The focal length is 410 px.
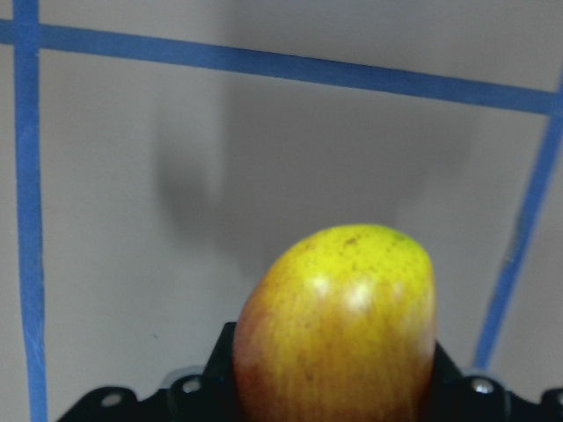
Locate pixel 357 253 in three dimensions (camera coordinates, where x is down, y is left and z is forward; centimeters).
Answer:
(1.4, -2.3, 13.5)

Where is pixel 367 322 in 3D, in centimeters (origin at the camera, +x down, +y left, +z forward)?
(3.4, -2.4, 12.4)

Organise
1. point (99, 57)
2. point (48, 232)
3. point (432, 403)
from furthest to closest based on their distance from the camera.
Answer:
point (48, 232)
point (99, 57)
point (432, 403)

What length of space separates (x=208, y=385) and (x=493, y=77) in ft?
0.560

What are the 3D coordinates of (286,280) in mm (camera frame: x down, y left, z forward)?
(23, 1, 134)

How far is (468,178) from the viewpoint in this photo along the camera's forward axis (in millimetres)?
197

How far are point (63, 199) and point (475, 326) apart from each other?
0.721ft

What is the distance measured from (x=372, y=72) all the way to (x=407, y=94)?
0.019 metres

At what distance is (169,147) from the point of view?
187 millimetres

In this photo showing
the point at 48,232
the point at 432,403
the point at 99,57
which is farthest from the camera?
the point at 48,232

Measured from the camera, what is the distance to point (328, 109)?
0.607ft

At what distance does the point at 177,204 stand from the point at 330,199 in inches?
2.88

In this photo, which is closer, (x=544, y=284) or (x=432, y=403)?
(x=432, y=403)

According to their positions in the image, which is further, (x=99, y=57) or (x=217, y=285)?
(x=217, y=285)

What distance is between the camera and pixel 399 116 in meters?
0.187

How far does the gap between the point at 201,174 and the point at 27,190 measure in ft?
0.268

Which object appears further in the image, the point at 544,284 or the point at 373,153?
the point at 544,284

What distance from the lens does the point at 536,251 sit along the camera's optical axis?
0.211m

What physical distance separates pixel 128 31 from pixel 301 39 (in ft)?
0.238

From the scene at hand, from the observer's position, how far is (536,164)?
0.196 meters

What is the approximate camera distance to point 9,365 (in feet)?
0.723

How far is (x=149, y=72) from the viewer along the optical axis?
0.177 meters

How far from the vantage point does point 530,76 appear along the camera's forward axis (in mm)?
183
